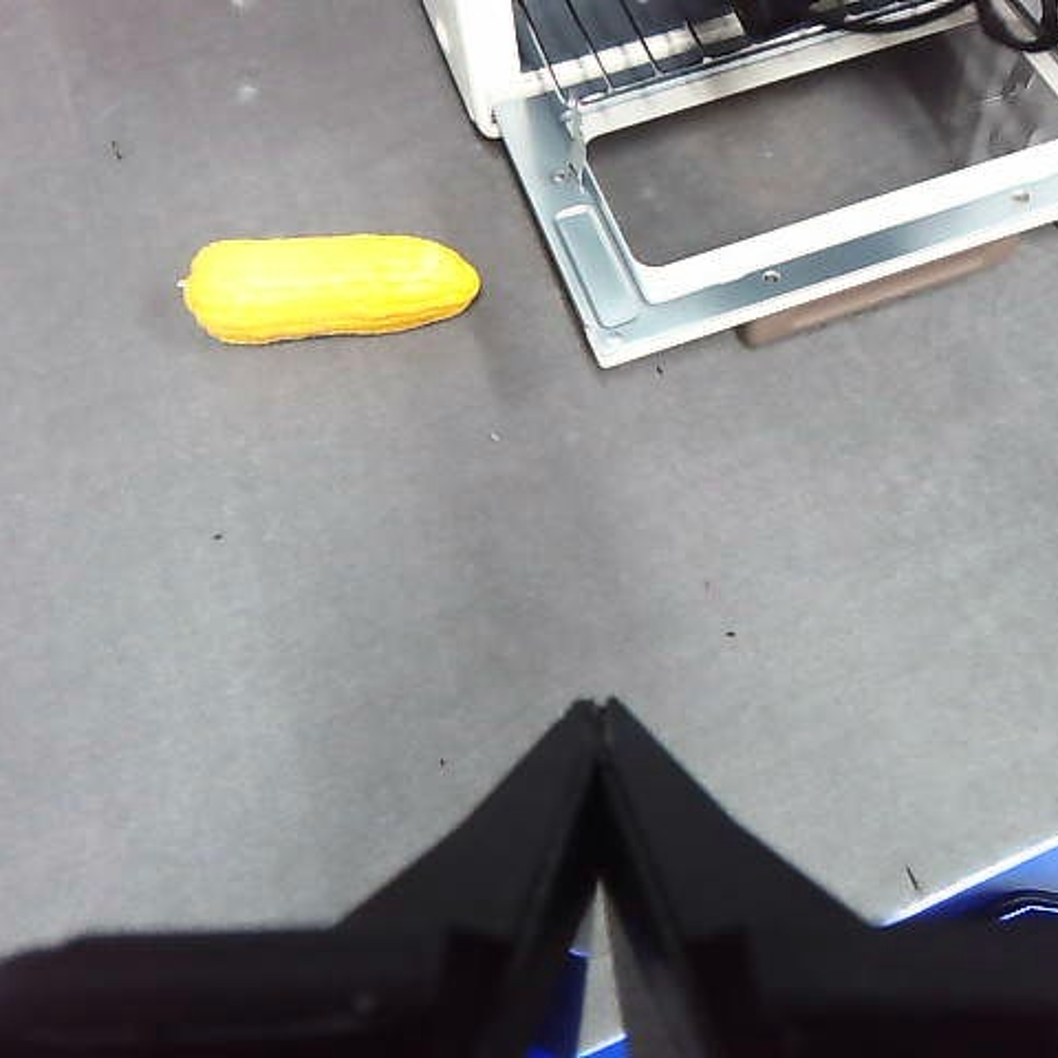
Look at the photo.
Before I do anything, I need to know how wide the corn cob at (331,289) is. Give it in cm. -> ~4.5 cm
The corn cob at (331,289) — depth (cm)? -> ~46.3 cm
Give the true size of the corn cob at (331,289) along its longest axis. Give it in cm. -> ~13.9 cm
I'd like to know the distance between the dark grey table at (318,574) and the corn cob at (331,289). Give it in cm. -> ~13.2 cm
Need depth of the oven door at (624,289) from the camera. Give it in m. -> ~0.439 m
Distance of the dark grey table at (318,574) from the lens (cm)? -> ~44.5 cm
